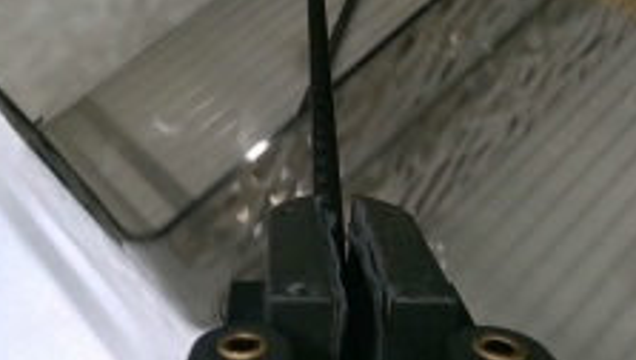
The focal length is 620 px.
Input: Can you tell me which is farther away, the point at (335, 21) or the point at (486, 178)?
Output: It's the point at (335, 21).
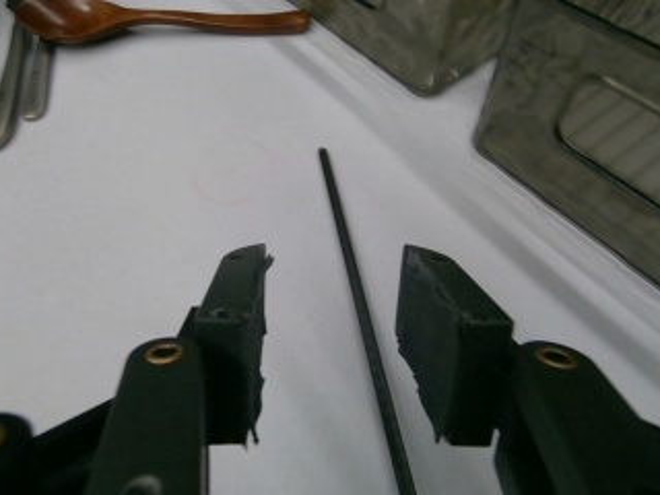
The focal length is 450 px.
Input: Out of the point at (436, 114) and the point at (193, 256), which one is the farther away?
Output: The point at (436, 114) is the more distant one.
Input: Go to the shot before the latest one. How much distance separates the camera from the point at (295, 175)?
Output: About 0.203 m from the camera.
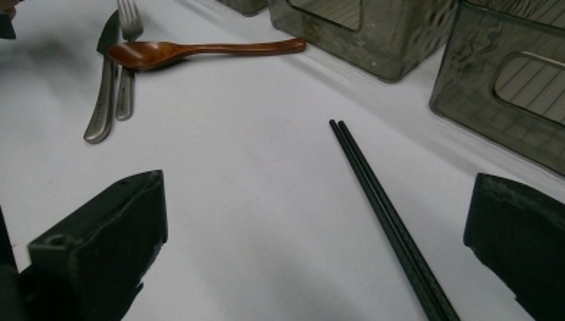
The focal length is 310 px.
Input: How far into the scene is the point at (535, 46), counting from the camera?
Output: 0.146 m or so.
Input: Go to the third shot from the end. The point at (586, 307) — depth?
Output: It's roughly 0.225 m from the lens.
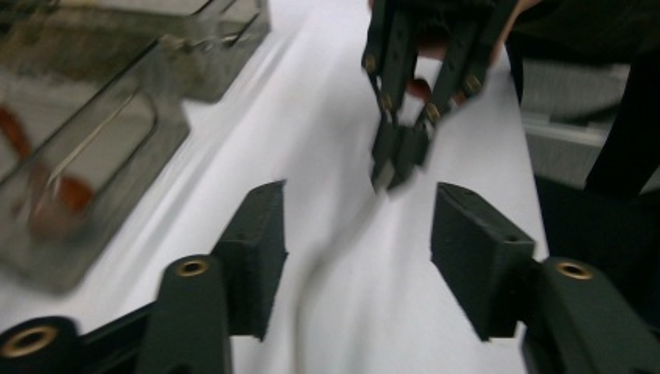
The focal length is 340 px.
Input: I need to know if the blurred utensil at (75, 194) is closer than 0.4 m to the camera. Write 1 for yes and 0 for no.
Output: 1
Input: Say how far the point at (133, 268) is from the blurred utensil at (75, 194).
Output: Close to 0.053 m.
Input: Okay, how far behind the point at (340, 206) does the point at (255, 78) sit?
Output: by 0.093 m
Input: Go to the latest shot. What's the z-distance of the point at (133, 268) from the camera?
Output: The depth is 0.200 m.
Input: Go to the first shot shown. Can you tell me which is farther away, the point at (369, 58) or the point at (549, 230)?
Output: Farther: the point at (549, 230)
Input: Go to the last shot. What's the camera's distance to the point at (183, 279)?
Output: Maybe 0.061 m.
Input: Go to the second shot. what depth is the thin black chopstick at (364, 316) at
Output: Maybe 0.171 m.
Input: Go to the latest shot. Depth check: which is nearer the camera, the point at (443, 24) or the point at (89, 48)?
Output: The point at (443, 24) is closer to the camera.
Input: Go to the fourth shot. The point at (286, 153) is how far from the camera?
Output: 0.261 m.
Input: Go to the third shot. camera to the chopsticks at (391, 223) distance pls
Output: About 0.167 m from the camera.
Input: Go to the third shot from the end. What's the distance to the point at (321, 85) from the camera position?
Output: Estimated at 0.238 m.
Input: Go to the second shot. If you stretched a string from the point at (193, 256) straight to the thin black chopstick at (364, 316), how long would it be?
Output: ~0.078 m
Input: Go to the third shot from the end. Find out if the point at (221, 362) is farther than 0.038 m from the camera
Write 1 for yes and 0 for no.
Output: 1
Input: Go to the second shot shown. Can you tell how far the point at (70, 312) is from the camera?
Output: The point at (70, 312) sits about 0.179 m away.
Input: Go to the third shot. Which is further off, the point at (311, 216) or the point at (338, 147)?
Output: I'd go with the point at (338, 147).
